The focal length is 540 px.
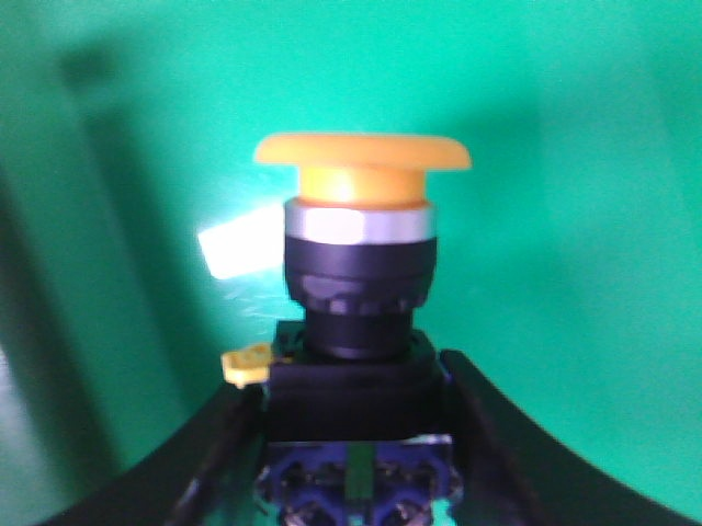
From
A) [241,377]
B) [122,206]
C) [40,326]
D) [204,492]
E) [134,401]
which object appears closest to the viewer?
[204,492]

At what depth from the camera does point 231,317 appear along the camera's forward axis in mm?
183

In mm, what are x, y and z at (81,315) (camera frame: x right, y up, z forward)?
(-69, -17, 142)

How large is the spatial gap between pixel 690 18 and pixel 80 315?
200 mm

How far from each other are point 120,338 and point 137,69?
0.086 m

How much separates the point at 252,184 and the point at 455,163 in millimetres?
97

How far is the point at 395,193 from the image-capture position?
91 millimetres

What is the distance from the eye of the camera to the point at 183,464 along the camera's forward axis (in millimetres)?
75

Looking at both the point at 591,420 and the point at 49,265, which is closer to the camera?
the point at 49,265

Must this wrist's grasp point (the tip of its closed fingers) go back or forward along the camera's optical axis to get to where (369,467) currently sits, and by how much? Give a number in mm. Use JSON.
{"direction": "back", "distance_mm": 22}

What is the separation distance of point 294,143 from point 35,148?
89 millimetres

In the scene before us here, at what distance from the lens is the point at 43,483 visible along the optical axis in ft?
0.410

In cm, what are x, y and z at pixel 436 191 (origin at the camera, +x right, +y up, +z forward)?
(2.9, 2.0, 18.0)

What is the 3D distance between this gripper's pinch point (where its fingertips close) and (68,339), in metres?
0.075

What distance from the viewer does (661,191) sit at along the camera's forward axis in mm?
176

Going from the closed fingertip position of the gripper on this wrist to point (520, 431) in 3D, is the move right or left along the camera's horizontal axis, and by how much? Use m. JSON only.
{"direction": "right", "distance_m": 0.023}

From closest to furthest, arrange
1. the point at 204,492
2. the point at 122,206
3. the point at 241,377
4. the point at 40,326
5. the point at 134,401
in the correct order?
the point at 204,492 < the point at 241,377 < the point at 40,326 < the point at 134,401 < the point at 122,206

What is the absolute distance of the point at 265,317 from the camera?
18.3 centimetres

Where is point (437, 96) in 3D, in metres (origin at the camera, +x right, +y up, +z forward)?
(0.029, 0.050, 0.178)

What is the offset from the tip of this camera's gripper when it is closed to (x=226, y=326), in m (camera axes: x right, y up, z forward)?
(-0.044, 0.006, 0.066)

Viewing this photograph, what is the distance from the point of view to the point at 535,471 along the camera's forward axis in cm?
7.1

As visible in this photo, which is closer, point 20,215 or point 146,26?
point 20,215

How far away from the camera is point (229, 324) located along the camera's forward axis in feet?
0.600

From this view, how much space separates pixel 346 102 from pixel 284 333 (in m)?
0.098

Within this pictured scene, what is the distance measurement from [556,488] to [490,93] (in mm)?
138

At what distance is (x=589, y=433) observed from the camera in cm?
18.3
